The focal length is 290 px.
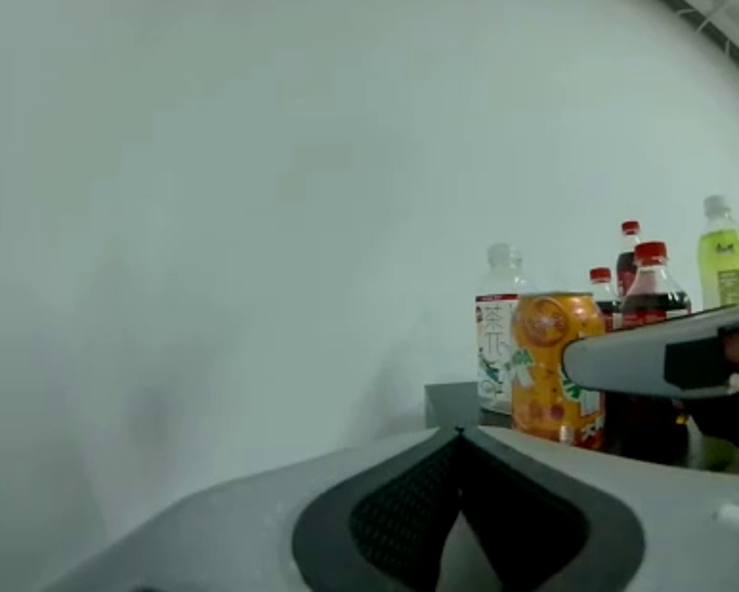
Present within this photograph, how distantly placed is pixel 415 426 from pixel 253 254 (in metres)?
0.392

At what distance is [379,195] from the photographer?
19.50 inches

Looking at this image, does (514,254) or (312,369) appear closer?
(514,254)

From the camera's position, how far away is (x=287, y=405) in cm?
47.3

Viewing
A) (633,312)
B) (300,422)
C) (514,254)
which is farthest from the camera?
(300,422)

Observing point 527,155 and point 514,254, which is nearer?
point 514,254

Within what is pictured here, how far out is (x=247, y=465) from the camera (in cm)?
46.3

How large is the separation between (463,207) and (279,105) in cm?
39.9

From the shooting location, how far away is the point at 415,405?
47.0 cm

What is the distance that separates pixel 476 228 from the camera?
1.607 ft

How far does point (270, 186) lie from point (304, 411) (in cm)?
37.9

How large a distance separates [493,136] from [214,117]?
54.8 cm

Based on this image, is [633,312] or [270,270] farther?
[270,270]

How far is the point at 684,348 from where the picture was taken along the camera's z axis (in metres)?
0.066

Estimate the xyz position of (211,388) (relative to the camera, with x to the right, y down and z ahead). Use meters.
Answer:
(-0.267, 0.149, 0.470)

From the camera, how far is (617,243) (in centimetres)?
48.4

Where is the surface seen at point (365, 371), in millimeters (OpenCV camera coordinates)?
(-9, 124, 477)

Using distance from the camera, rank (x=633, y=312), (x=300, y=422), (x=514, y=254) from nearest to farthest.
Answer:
(x=633, y=312), (x=514, y=254), (x=300, y=422)

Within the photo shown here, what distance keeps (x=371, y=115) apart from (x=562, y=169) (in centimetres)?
41.9

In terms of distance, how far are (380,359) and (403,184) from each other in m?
0.309

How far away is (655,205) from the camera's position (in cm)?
48.9

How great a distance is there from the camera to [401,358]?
477 mm

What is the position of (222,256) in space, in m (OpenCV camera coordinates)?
(-0.247, -0.063, 0.484)
